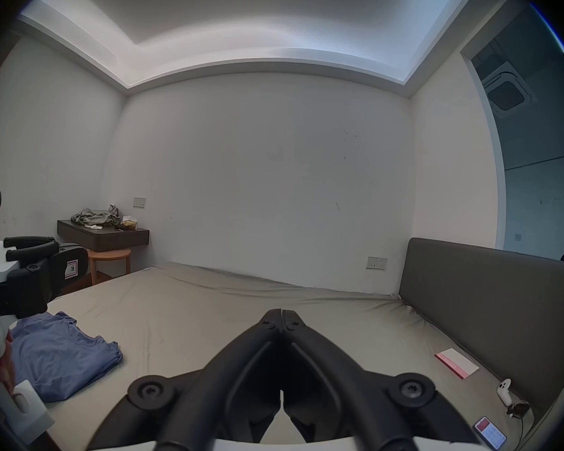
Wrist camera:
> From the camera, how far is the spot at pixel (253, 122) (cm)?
141.8cm
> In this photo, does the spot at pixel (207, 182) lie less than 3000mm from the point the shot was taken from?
Yes
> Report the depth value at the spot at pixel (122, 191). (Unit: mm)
1527mm
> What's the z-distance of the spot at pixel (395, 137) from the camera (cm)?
133.8cm
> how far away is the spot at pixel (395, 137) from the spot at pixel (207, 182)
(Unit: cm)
163.6cm
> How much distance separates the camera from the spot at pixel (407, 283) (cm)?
122.1cm
